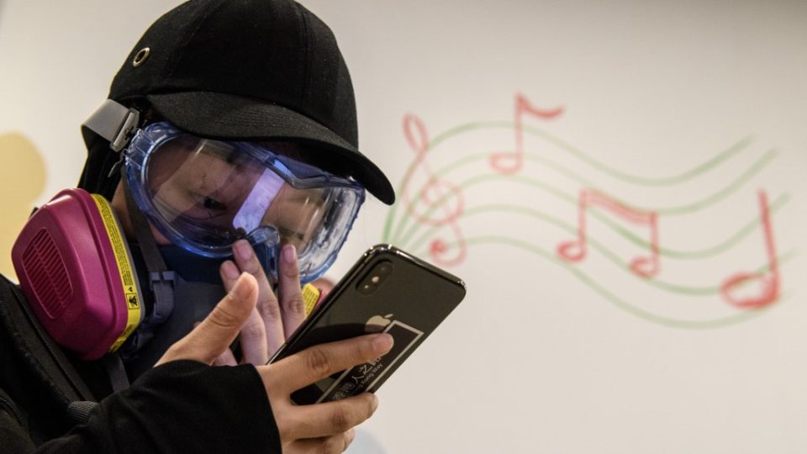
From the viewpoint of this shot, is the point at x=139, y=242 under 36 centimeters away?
No.
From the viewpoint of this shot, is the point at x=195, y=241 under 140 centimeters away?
Yes.
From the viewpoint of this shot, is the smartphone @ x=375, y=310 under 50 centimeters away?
No.
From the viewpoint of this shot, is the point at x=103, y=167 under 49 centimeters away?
No.
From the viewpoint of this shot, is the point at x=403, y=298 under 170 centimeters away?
Yes.
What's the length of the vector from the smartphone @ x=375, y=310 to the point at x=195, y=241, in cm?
20.5 centimeters.
